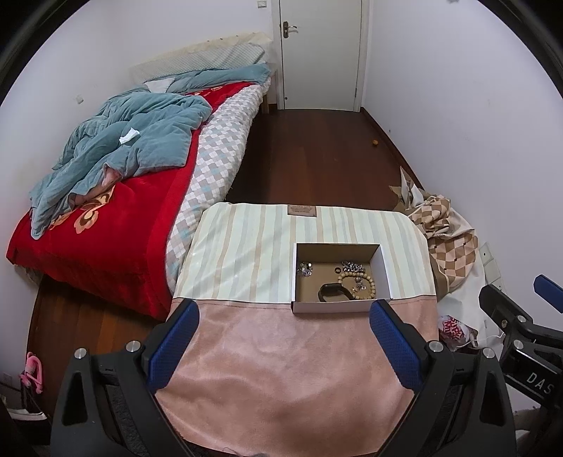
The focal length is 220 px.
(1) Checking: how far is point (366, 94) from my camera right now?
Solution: 1814mm
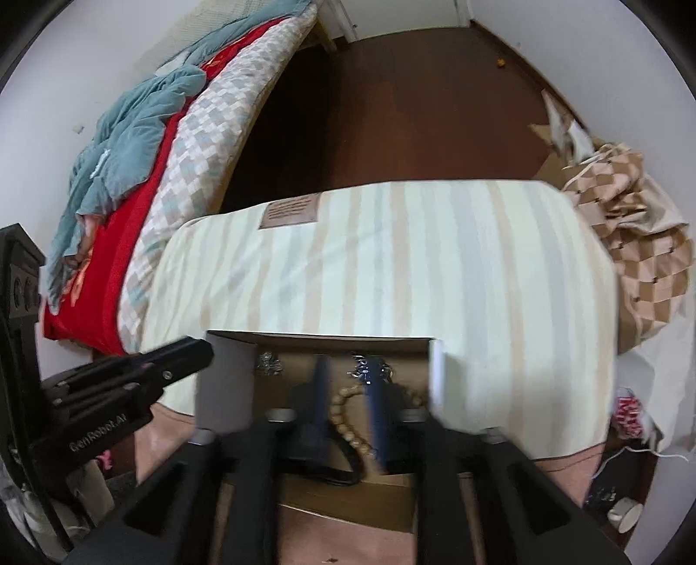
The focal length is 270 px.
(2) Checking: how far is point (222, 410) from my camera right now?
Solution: 202mm
